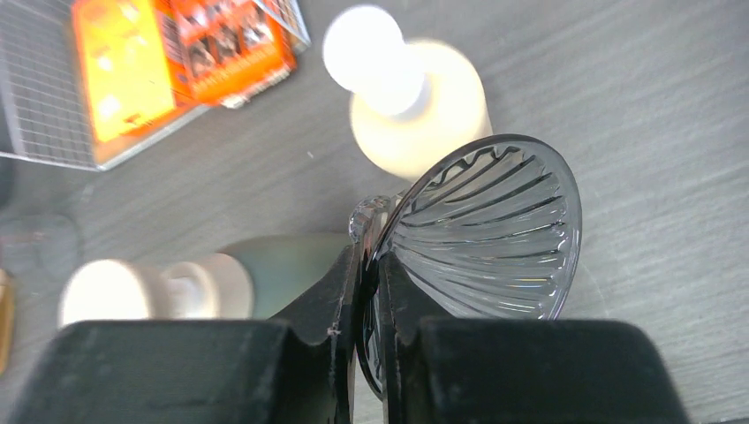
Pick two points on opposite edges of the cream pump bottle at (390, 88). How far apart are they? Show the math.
Real span: about 6.7 cm
Edge pixels: (349, 113), (455, 49)
Span in pixels = sqrt((455 - 349)^2 + (113 - 49)^2) = 124 px
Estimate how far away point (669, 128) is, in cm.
26.3
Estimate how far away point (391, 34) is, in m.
0.135
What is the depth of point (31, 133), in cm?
38.8
